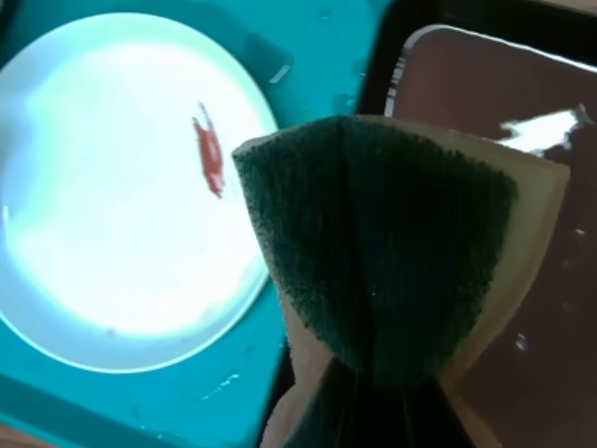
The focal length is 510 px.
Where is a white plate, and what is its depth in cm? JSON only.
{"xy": [116, 263], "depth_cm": 27.7}
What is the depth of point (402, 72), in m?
0.26
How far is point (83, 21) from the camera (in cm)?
27.6
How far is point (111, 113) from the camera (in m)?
0.28
